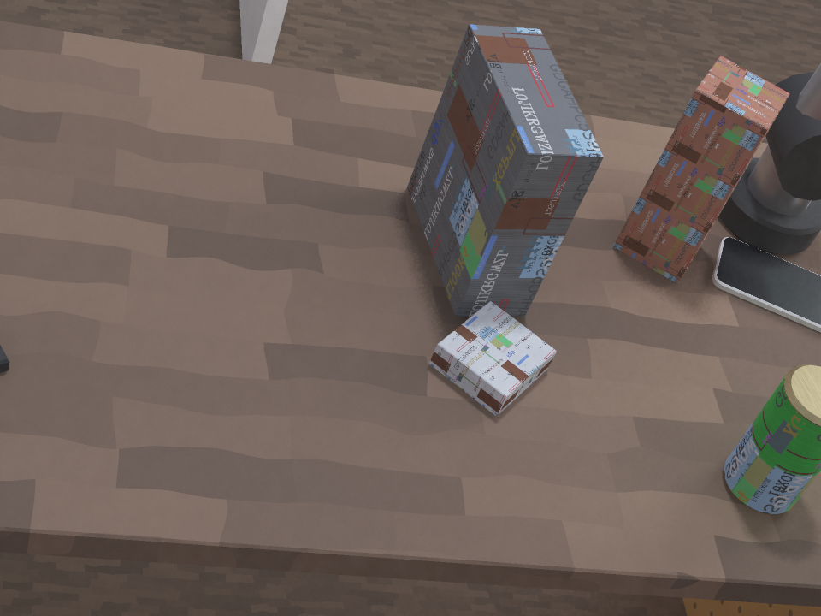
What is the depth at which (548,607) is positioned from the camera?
207.1cm

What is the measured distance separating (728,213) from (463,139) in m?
0.342

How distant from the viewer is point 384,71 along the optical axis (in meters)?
2.796

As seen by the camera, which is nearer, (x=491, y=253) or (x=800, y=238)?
(x=491, y=253)

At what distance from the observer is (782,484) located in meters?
1.222

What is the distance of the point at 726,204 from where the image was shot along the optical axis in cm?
149.6

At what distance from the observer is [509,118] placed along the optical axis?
3.963 feet

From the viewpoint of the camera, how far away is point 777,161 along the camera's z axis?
1431 millimetres

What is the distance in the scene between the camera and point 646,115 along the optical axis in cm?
293.5

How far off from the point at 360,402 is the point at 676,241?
0.366 m

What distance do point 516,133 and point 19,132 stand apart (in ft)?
1.442

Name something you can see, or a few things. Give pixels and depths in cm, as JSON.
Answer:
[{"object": "can", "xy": [780, 446], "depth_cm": 120.0}]

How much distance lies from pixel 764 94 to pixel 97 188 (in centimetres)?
58.4

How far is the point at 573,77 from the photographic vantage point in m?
2.955

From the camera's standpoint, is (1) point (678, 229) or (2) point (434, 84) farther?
(2) point (434, 84)

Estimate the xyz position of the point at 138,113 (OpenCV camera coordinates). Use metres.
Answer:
(-0.247, -0.177, 1.376)

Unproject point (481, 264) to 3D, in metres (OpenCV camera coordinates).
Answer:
(0.060, -0.036, 1.266)
